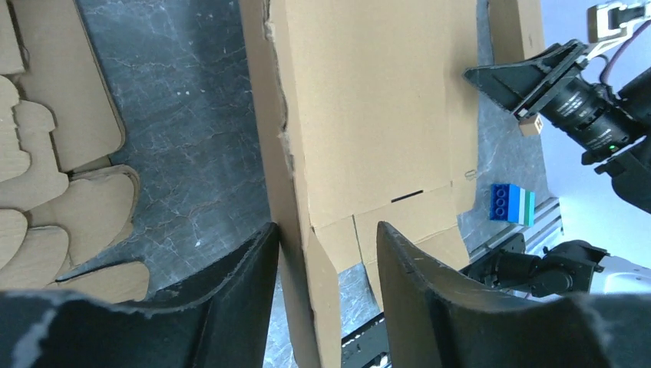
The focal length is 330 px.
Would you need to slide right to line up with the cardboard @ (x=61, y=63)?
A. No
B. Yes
A. No
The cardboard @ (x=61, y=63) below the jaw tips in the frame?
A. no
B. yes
A. no
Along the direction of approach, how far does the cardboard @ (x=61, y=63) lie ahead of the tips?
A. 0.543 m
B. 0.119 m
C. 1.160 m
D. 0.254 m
B. 0.119 m
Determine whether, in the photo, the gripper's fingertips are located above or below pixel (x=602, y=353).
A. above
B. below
A. above
